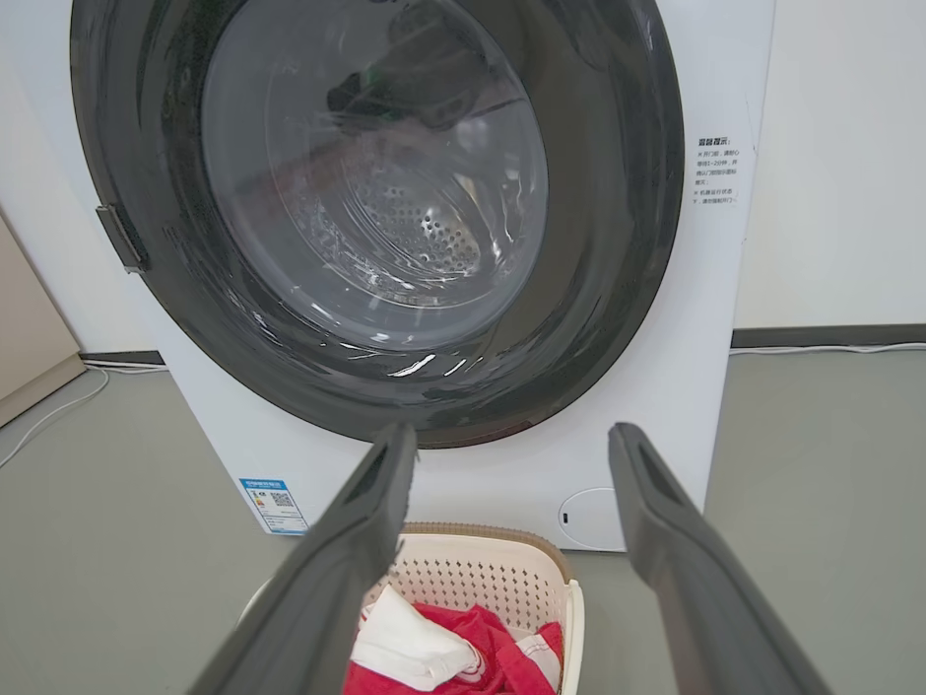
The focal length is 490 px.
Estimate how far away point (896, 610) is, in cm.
51.6
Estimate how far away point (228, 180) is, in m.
0.426
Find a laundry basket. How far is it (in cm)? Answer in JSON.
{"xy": [467, 565], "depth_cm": 52.3}
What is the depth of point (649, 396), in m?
0.462
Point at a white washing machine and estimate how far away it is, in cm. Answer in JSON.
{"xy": [423, 183], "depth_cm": 43.5}
